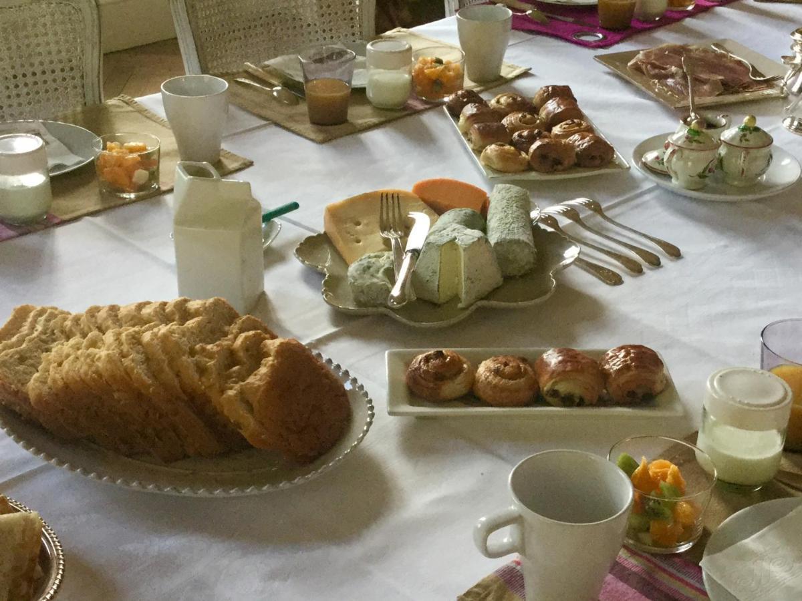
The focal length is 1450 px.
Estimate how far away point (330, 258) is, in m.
1.664
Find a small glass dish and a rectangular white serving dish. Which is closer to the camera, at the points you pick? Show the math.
Small glass dish: at (666, 493), depth ≈ 123.8 cm
Rectangular white serving dish: at (534, 410), depth ≈ 138.3 cm
Compare the depths: 123.8 < 138.3
Answer: small glass dish
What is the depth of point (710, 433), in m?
1.324
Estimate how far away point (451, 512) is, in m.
1.298
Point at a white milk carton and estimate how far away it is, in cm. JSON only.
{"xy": [217, 236], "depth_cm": 152.3}
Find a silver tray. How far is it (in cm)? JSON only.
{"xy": [446, 312], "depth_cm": 155.8}
